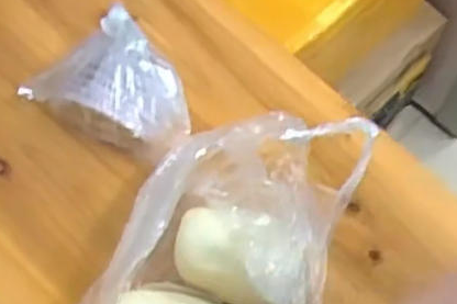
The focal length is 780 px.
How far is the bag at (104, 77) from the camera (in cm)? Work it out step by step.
Endpoints: (79, 44), (170, 148)
True span ~ 11.0 cm
Span in pixels = sqrt((170 - 79)**2 + (148 - 44)**2) = 138 px
Depth = focal length * true span / span in pixels = 780 * 11.0 / 138 = 62.2 cm
